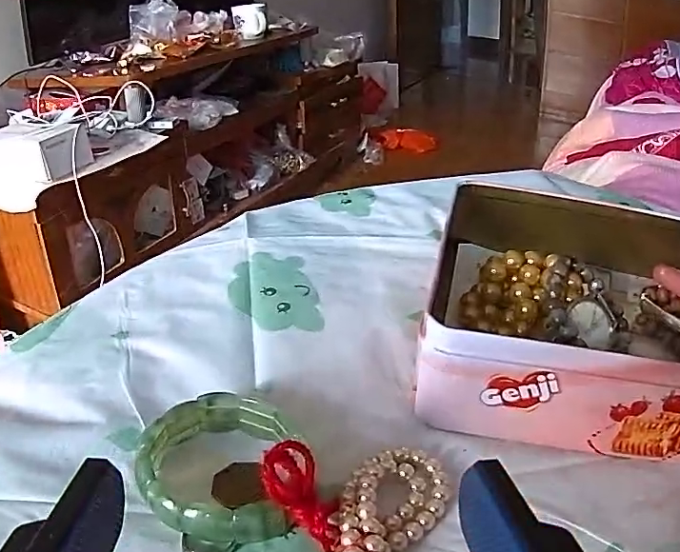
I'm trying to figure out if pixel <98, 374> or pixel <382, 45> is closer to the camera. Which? pixel <98, 374>
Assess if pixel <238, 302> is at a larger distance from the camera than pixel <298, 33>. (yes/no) No
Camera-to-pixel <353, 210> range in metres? 0.38
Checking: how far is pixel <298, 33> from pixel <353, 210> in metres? 1.42
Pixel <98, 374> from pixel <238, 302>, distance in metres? 0.08
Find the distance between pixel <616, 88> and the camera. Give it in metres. 1.39
